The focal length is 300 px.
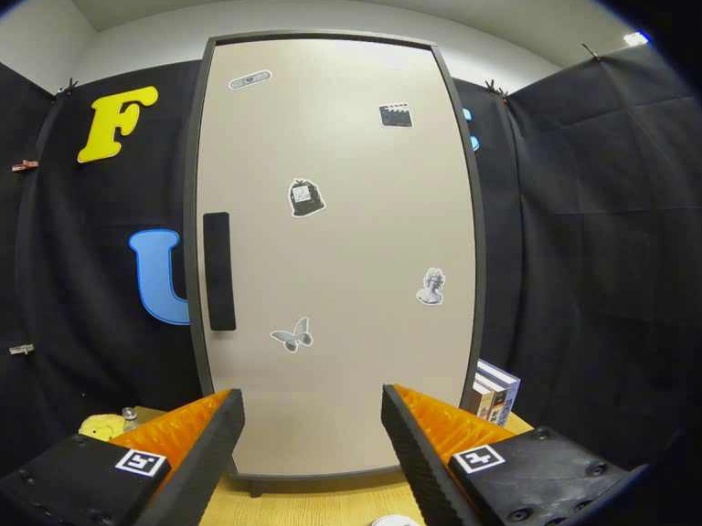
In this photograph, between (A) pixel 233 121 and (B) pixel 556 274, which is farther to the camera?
(B) pixel 556 274

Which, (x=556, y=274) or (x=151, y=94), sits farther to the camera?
(x=556, y=274)

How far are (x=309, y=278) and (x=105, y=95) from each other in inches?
43.18

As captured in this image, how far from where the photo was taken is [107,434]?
0.371m

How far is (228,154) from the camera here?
308 millimetres

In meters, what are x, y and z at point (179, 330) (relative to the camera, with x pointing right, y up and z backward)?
(-0.468, -0.215, -0.711)

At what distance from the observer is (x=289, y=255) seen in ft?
1.060

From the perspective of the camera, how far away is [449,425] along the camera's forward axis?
10.0 centimetres

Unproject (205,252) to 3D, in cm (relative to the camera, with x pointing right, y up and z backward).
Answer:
(-15.7, 1.3, -29.7)

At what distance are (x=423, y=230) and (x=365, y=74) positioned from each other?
25.6 cm

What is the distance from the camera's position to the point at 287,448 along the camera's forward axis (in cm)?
33.2

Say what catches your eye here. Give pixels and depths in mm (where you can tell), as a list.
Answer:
- shoe cabinet (343, 253): 333 mm
- little clear bottle (129, 418)
- butterfly (294, 338): 327 mm
- bust (431, 286): 352 mm
- wooden table (306, 518)
- long dark handle (218, 270): 300 mm

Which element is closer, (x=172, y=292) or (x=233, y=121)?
(x=233, y=121)

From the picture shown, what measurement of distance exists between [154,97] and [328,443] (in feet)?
3.663

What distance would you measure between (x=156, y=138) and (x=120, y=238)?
1.185 ft

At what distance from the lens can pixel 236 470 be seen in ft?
1.053

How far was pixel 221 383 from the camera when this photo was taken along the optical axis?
0.314 meters

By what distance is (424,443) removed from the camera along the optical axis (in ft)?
0.292
